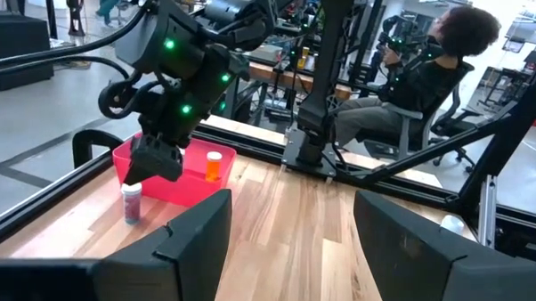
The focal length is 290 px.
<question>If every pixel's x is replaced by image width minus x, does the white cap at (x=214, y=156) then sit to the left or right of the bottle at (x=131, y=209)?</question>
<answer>left</answer>
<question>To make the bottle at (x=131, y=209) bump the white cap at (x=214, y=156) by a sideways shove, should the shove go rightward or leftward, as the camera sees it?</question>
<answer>rightward</answer>
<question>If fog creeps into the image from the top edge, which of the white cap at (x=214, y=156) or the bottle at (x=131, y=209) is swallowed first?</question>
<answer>the white cap</answer>
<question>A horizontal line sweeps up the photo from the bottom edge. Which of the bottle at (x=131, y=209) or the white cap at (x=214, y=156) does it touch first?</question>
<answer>the bottle</answer>
